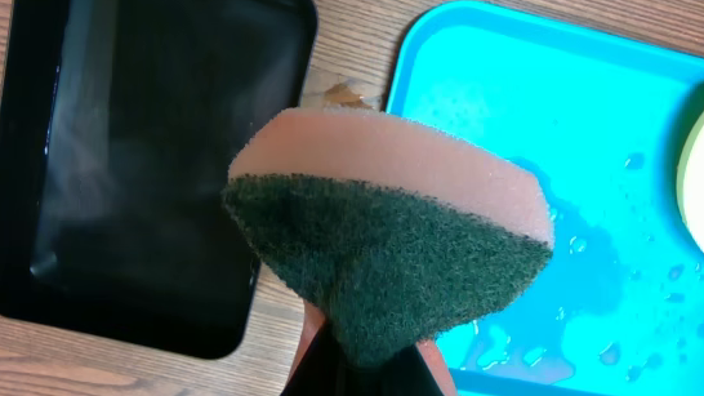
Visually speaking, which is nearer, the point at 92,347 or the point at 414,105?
the point at 414,105

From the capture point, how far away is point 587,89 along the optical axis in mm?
317

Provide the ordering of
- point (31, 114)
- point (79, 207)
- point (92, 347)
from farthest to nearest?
1. point (92, 347)
2. point (79, 207)
3. point (31, 114)

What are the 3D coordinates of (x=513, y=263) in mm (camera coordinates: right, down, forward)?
(25, 10, 65)

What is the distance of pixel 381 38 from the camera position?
0.308 meters

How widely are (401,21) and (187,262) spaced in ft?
0.818

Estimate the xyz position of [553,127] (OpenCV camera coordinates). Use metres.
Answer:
(0.158, -0.056, 0.322)

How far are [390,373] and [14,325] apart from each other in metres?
0.403

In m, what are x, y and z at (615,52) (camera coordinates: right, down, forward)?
(0.199, -0.110, 0.306)

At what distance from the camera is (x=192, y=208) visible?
0.328 m

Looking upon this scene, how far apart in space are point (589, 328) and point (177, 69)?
1.300 feet

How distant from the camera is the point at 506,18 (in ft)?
0.974

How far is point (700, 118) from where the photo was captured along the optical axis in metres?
0.308

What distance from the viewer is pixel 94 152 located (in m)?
0.317

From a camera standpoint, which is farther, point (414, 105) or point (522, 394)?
point (522, 394)

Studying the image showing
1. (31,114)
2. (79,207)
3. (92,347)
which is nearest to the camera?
(31,114)

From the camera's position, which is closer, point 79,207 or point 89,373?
point 79,207

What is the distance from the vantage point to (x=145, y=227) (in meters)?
0.330

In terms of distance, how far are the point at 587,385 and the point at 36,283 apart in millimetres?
469

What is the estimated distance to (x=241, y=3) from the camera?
0.979ft

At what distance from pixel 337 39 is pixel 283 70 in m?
0.046

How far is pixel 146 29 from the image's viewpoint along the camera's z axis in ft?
0.986

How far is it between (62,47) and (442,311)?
0.346 meters
